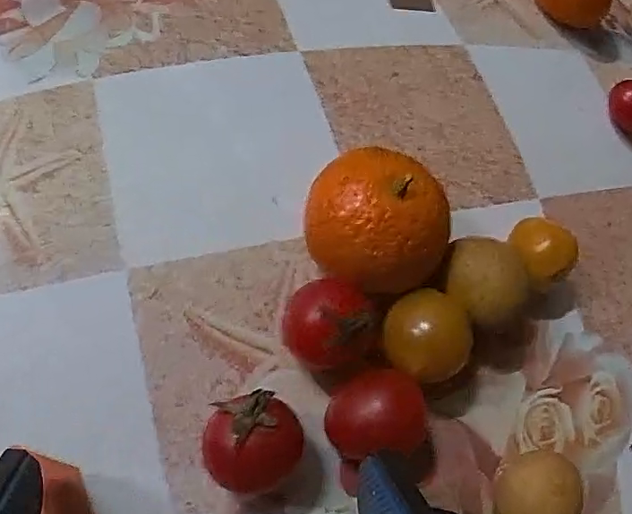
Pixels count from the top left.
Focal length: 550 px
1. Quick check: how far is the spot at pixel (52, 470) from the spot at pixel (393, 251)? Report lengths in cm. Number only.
9.5
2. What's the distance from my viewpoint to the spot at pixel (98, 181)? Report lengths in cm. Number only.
14.0
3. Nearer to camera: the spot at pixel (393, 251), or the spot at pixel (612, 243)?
spot at pixel (393, 251)
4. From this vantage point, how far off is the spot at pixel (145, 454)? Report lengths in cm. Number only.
11.9
